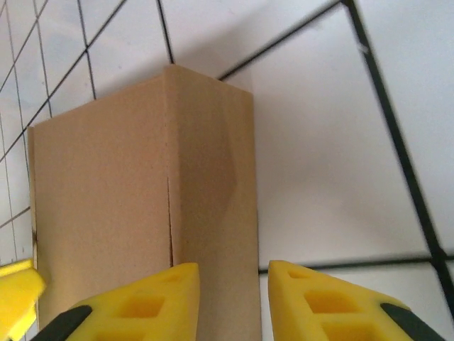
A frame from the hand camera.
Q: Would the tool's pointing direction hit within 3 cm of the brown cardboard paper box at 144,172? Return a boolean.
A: False
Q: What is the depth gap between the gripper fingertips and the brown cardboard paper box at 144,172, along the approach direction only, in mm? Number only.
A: 37
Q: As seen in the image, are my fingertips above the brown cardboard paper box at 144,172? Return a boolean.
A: False
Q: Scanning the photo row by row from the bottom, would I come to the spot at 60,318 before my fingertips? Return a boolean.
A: True
